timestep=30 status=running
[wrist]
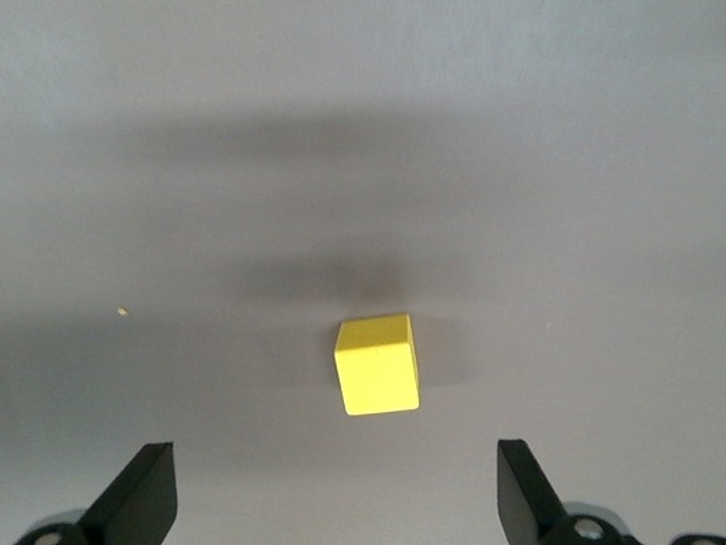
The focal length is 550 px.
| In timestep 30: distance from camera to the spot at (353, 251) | 38.7 cm |
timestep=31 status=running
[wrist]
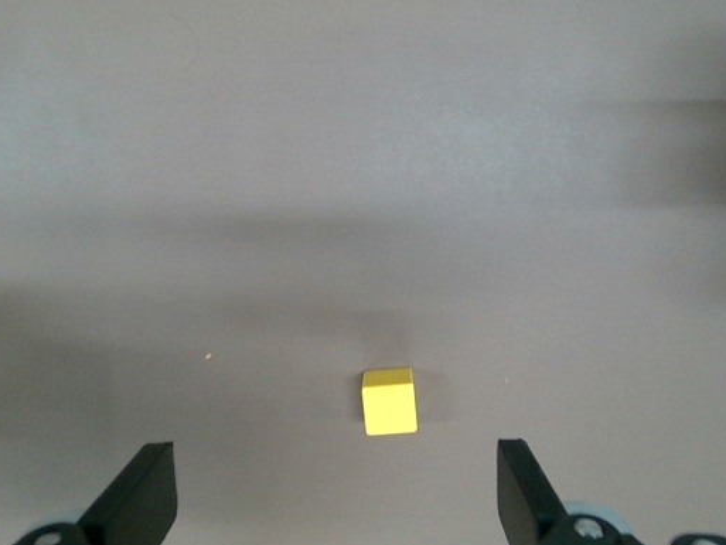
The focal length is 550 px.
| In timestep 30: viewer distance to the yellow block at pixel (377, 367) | 36.7 cm |
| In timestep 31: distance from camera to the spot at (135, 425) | 59.9 cm |
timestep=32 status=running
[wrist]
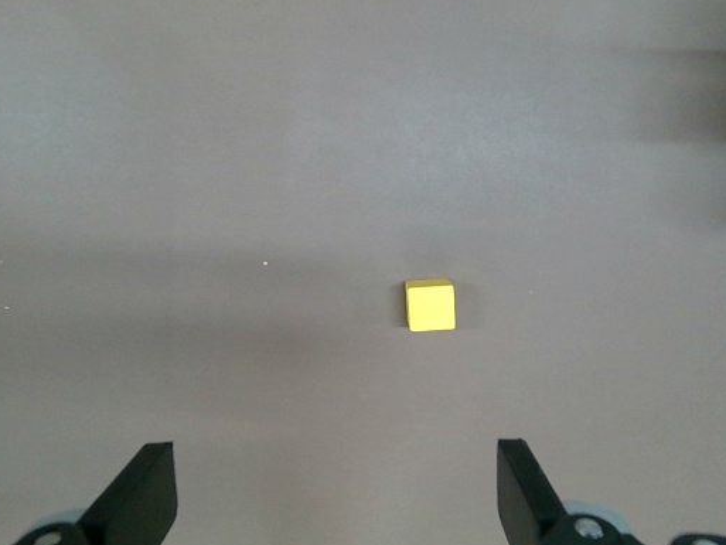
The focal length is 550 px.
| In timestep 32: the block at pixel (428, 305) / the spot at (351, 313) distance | 9.8 cm |
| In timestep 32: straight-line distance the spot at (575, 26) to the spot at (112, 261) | 59.4 cm |
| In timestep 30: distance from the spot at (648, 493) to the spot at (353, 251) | 30.5 cm |
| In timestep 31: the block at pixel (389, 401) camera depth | 53.4 cm |
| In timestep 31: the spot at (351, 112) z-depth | 53.2 cm |
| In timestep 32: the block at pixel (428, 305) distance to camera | 60.2 cm |
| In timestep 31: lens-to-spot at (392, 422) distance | 53.6 cm |
